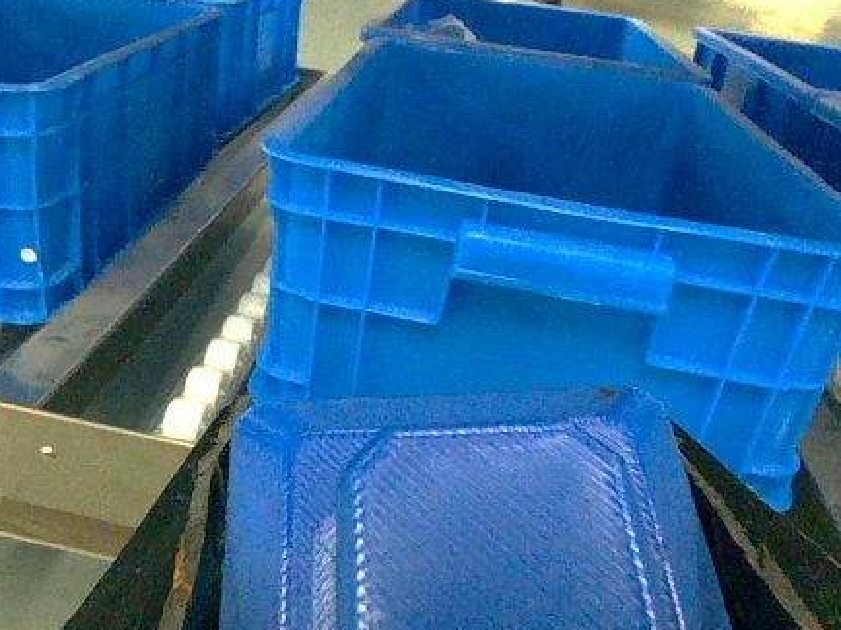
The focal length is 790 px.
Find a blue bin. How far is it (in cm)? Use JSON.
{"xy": [486, 549], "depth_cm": 6.6}
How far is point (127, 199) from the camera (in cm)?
63.0
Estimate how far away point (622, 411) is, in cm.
7.5
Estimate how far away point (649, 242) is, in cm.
36.6
